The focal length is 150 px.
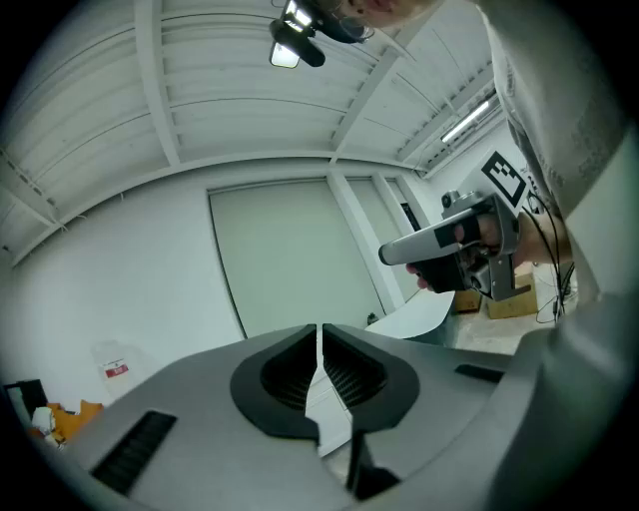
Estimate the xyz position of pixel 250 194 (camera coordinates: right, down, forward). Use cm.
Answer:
(-80.0, -68.2, 157.5)

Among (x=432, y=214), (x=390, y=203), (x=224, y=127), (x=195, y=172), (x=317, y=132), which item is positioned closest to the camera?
(x=224, y=127)

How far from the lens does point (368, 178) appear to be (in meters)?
2.524

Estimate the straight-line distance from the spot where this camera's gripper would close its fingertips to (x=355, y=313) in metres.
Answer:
1.664

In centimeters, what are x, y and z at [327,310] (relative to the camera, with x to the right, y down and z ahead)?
(8.3, 59.3, 149.3)

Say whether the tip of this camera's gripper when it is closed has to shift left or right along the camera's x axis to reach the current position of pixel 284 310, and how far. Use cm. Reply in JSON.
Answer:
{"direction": "left", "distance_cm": 34.2}

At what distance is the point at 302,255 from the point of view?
158.0cm

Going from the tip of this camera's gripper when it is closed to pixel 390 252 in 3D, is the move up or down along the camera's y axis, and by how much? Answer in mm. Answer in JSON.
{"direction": "up", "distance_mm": 55}

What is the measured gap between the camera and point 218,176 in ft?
4.313

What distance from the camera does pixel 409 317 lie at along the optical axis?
1229 mm

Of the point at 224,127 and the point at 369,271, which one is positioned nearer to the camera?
the point at 224,127

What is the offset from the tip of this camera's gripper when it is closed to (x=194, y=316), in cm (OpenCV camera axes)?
(-97.0, 43.3, 79.8)

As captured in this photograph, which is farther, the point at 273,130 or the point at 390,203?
the point at 390,203

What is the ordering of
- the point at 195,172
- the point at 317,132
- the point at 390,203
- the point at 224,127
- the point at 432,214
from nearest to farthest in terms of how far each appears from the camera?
1. the point at 224,127
2. the point at 195,172
3. the point at 317,132
4. the point at 390,203
5. the point at 432,214

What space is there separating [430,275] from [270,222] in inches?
63.19

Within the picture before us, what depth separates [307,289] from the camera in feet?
4.863

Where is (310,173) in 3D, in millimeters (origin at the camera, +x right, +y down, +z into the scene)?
(-132, -1075, 1872)

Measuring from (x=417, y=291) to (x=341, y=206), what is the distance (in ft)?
5.713

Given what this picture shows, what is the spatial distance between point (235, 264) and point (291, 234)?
655 mm

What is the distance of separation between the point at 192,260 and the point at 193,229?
295 mm

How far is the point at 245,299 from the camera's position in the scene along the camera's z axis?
123.7 cm

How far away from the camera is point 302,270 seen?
60.11 inches

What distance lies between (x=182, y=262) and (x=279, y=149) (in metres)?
1.511

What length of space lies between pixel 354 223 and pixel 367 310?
1092mm

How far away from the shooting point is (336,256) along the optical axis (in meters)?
1.738

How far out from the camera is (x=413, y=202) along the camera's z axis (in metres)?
2.751
